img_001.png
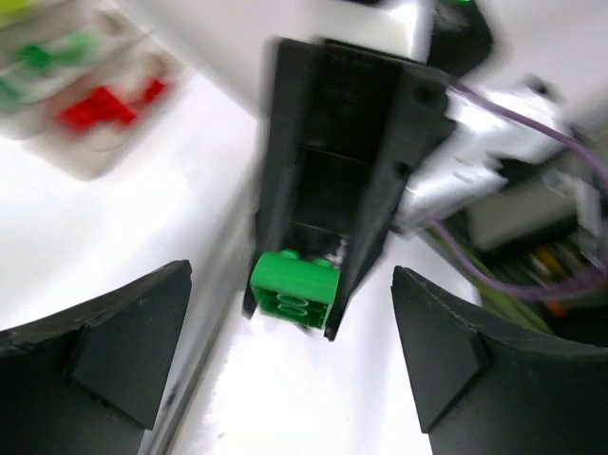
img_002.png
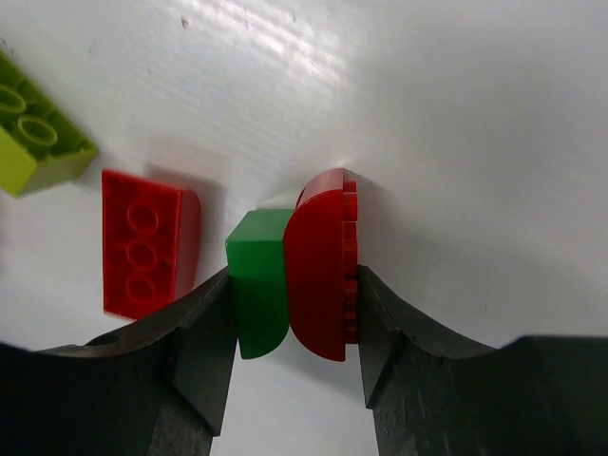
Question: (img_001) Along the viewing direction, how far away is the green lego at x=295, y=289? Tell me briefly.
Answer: Somewhere near 151 millimeters.

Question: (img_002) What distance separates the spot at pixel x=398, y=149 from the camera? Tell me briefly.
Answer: That's 134 millimeters.

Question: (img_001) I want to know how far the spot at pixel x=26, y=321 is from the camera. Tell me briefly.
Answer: 331 millimeters from the camera.

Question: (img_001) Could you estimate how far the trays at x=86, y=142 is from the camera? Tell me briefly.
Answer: About 442 millimeters.

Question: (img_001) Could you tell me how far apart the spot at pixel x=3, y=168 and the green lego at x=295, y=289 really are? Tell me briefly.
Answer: It's about 383 millimeters.

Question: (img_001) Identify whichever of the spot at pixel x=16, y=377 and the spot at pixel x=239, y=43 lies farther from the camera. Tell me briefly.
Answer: The spot at pixel x=239, y=43 is deeper.

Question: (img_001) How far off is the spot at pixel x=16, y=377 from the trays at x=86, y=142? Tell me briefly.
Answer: Roughly 456 millimeters in a straight line.

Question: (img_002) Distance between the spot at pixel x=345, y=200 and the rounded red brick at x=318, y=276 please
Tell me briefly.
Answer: 26 millimeters or so.

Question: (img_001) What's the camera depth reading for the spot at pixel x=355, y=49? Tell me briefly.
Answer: About 169 millimeters.

